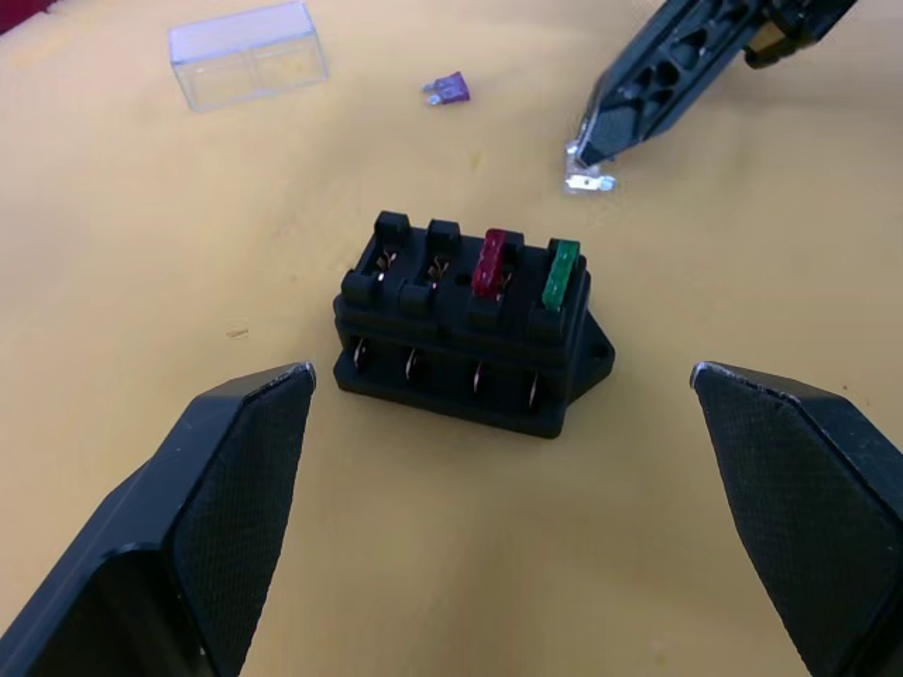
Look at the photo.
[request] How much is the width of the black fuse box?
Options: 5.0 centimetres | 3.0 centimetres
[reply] 5.0 centimetres
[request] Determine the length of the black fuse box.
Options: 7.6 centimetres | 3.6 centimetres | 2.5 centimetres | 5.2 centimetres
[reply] 7.6 centimetres
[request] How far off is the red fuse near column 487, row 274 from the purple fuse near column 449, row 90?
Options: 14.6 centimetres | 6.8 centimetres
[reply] 14.6 centimetres
